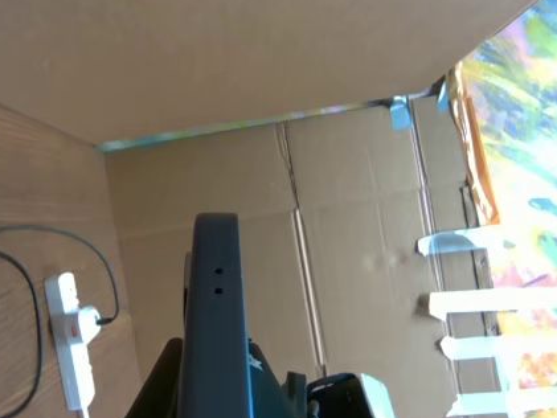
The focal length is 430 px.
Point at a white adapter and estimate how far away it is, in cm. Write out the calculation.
Pixel: (74, 320)
Edge pixels: (67, 273), (90, 402)
Size in pixels = sqrt((90 - 67)^2 + (402 - 273)^2) = 131 px
Physical size: about 20.4 cm
Distance from the camera = focal length * physical size / size in pixels = 430 * 20.4 / 131 = 67.0 cm
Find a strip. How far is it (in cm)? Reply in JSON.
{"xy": [535, 296], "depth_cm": 97.9}
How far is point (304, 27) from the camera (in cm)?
52.4
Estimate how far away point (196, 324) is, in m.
0.083
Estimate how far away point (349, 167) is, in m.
1.007
